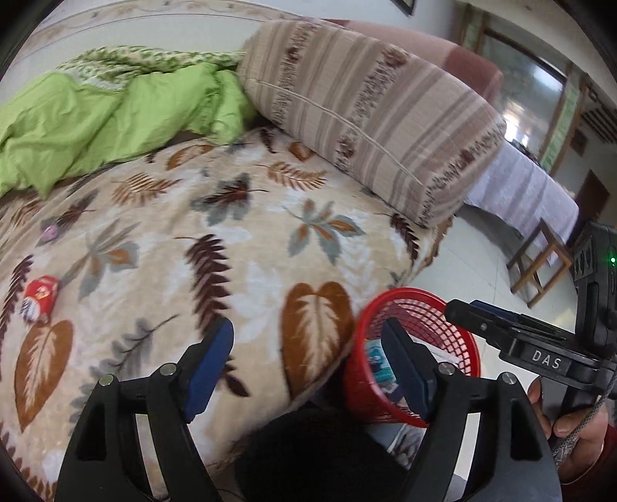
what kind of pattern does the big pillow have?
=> It has stripes, with bands of darker floral-looking motifs.
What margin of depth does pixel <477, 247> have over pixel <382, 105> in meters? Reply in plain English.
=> The depth of pixel <477, 247> exceeds that of pixel <382, 105> by 0.987 metres.
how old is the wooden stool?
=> Can't tell from the photo.
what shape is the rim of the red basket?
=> The rim is round.
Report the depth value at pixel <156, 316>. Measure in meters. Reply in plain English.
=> Relative to the camera, pixel <156, 316> sits at a depth of 0.227 metres.
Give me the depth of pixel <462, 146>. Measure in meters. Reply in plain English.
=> The range from the camera to pixel <462, 146> is 0.343 metres.
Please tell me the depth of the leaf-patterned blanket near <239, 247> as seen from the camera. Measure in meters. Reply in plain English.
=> Looking through the camera, the leaf-patterned blanket near <239, 247> is about 0.334 metres away.
